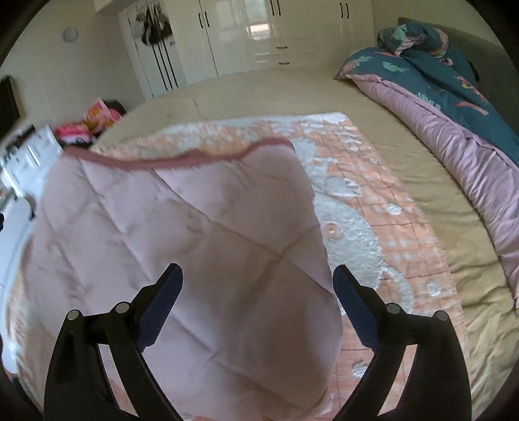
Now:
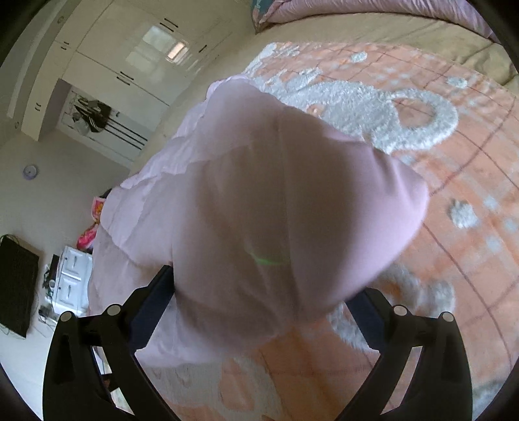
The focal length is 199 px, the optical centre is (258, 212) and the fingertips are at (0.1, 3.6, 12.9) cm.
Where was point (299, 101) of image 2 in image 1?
[326, 212]
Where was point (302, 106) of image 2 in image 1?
[325, 219]
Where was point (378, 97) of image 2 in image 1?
[377, 262]
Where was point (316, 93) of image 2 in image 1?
[342, 215]
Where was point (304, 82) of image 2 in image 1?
[342, 192]
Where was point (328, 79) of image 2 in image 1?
[359, 210]
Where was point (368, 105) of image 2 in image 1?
[366, 263]
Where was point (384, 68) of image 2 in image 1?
[400, 237]
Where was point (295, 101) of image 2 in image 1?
[324, 208]
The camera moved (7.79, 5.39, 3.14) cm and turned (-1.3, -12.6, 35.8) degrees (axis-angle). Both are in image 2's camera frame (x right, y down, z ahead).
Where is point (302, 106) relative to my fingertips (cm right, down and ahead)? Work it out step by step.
Match in image 1: (325, 219)
Lens distortion: large, but it mostly cancels out here
With the camera's turn undone = (325, 219) rotated by (1.3, 12.6, -35.8) degrees = (364, 156)
Shift in x = 364 - 302 = 62 px
Pixels from centre = 364 - 258 = 106 px
Depth = (focal length × move right - pixels from centre × move ahead) / shift = (199 × 7.79 - 106 × 3.14) / 62 = (1550.21 - 332.84) / 62 = 1217.37 / 62 = 19.6 cm
Right of the camera ≈ 5.0 cm
Down from the camera ≈ -11.8 cm
Offset = (right, down, depth) - fingertips = (5.0, -11.8, 19.6) - (0.1, 3.6, 12.9) = (4.9, -15.4, 6.7) cm
Between the fingers? no
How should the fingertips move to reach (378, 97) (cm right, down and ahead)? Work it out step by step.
Match in image 1: (377, 262)
Lens distortion: large, but it mostly cancels out here
With the camera's turn undone = (377, 262) rotated by (1.3, 12.6, -35.8) degrees = (451, 158)
Shift in x = 451 - 378 = 73 px
Pixels from centre = 451 - 258 = 193 px
Depth = (focal length × move right - pixels from centre × move ahead) / shift = (199 × 7.79 - 193 × 3.14) / 73 = (1550.21 - 606.02) / 73 = 944.19 / 73 = 12.9 cm
Right of the camera ≈ 10.5 cm
Down from the camera ≈ -10.1 cm
Offset = (right, down, depth) - fingertips = (10.5, -10.1, 12.9) - (0.1, 3.6, 12.9) = (10.4, -13.7, 0.0) cm
Between the fingers? no
